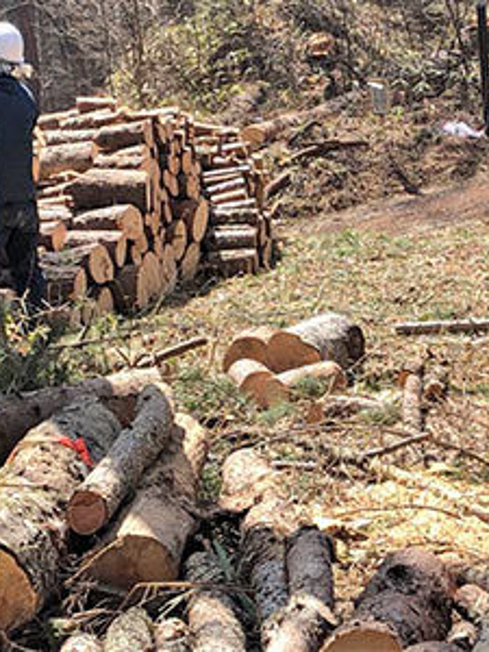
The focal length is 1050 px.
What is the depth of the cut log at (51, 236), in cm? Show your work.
Opposite edges: (53, 221), (53, 251)
True size ≈ 25.6 cm
Size in pixels = 251 − 221 = 30 px
Depth = focal length × true size / size in pixels = 1050 × 25.6 / 30 = 896.0 cm
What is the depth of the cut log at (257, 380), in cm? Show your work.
Opposite edges: (235, 361), (280, 404)
True size ≈ 37.0 cm
Size in pixels = √((280 − 235)² + (404 − 361)²) = 62 px
Depth = focal length × true size / size in pixels = 1050 × 37.0 / 62 = 626.6 cm
